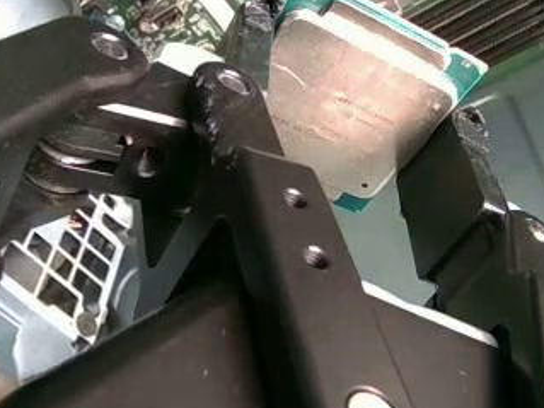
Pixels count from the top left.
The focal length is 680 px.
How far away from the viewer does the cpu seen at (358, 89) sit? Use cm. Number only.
14.5
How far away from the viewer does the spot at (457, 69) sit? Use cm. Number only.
14.2
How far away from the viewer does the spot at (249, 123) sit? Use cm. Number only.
10.9
